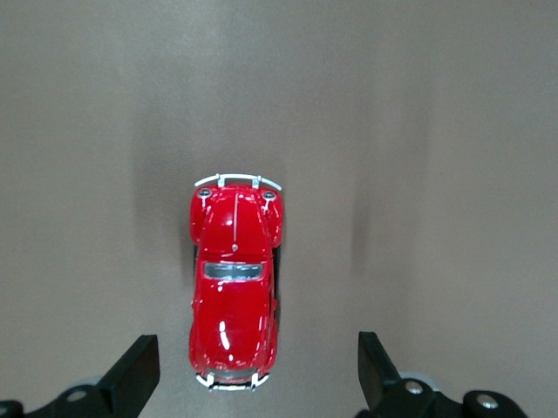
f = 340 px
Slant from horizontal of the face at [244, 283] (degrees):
11 deg
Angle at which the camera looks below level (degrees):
81 deg
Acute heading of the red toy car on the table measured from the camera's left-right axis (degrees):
88 deg
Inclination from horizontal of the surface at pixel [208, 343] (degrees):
17 deg
